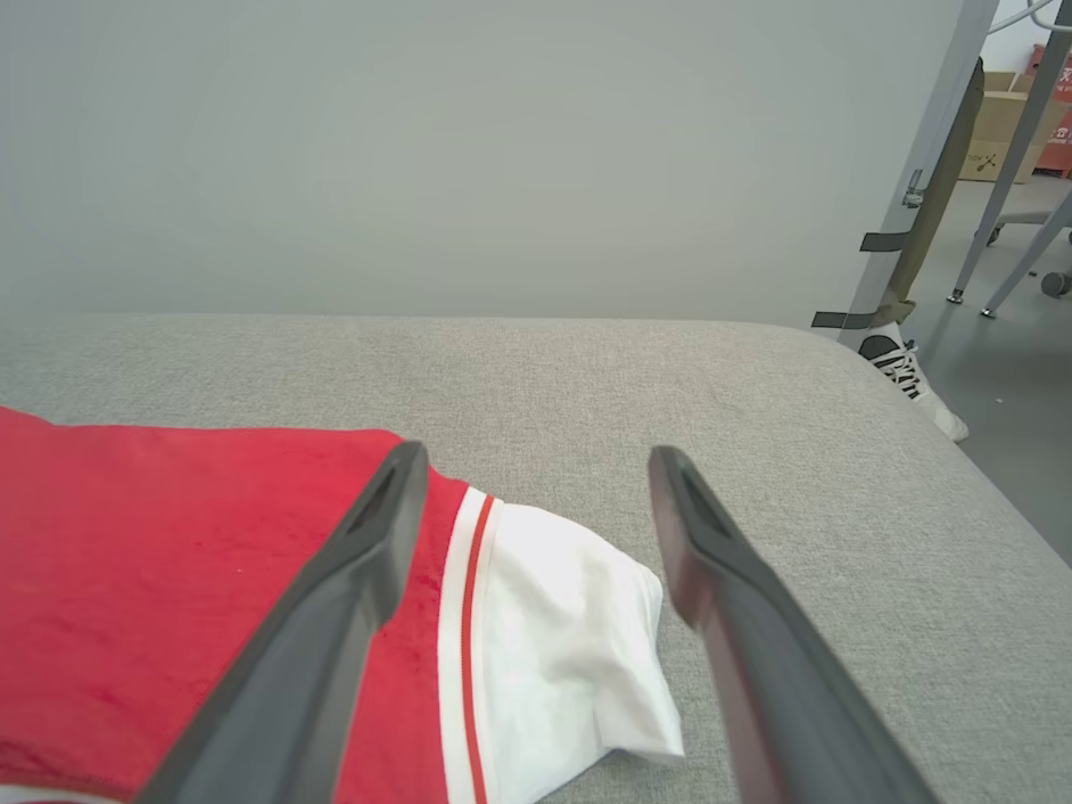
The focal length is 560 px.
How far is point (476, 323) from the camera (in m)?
0.46
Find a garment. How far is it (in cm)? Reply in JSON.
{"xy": [123, 527], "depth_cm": 22.8}
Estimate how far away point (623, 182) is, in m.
0.56
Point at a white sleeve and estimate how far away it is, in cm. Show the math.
Location: (572, 692)
Endpoints: (555, 514), (585, 768)
Size in pixels = √((585 - 555)² + (768 - 514)²) = 256 px
Physical size ≈ 9.3 cm
Depth = focal length × physical size / size in pixels = 560 × 9.3 / 256 = 20.3 cm
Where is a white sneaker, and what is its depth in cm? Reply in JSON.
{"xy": [897, 354], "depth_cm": 79.6}
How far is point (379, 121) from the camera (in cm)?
54.9
